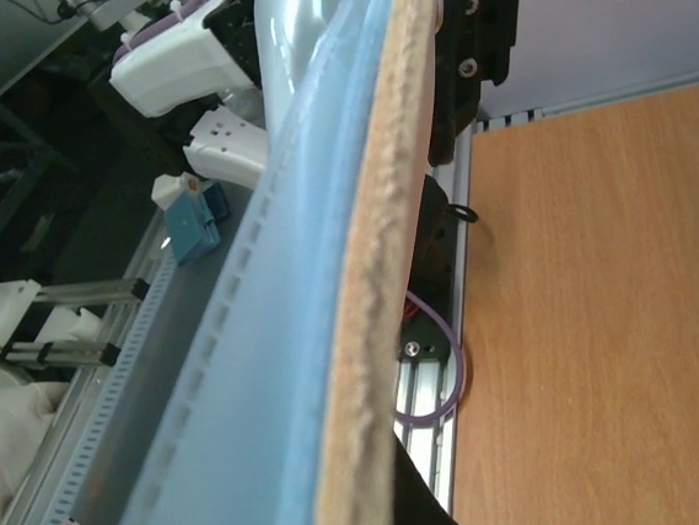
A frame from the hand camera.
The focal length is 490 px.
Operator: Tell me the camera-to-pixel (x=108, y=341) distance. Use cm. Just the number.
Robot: 74.1
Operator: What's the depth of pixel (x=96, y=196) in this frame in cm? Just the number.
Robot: 311.6
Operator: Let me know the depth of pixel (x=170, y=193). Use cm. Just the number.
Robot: 80.2
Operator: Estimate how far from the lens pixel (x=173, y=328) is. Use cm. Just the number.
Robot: 69.1
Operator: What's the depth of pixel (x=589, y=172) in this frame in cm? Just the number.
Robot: 54.1
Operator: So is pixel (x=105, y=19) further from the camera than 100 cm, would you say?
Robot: no
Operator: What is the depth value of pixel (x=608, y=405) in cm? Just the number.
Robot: 40.3
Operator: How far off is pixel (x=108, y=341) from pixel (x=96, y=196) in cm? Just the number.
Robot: 276.2
